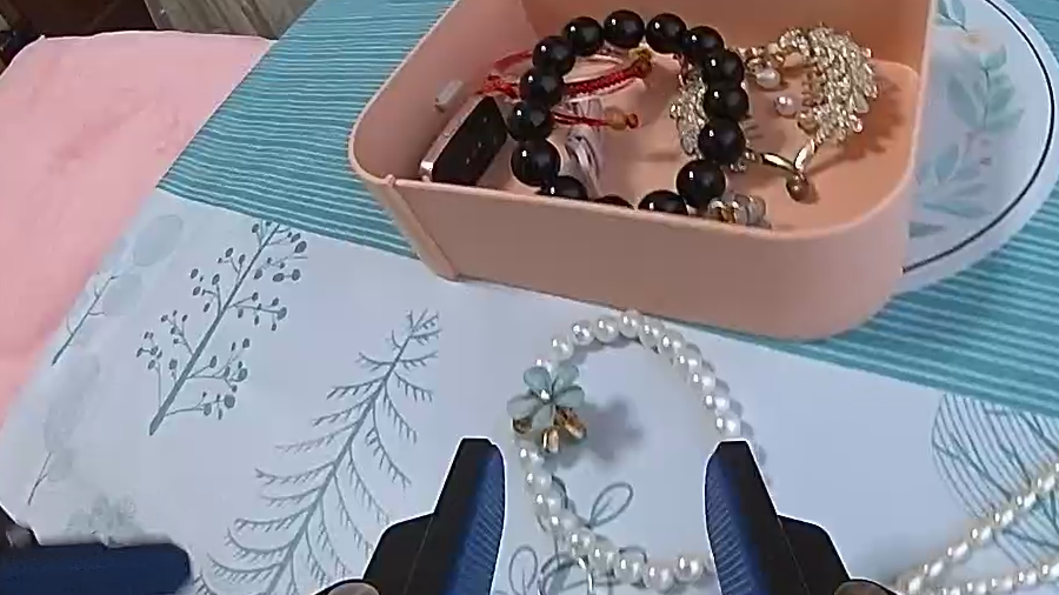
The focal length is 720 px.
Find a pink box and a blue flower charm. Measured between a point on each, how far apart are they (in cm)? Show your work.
Pink box: pixel (828, 262), depth ≈ 16.4 cm
Blue flower charm: pixel (547, 406), depth ≈ 20.4 cm
Offset in the image plane ≈ 8.0 cm
Depth offset = 20.4 - 16.4 = 4.0 cm
Straight-line distance = sqrt(offset in the image plane^2 + depth offset^2) = sqrt(8.0^2 + 4.0^2) = 8.9 cm
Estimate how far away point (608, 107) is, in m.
0.271
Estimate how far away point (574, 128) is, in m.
0.239
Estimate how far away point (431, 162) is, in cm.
24.4
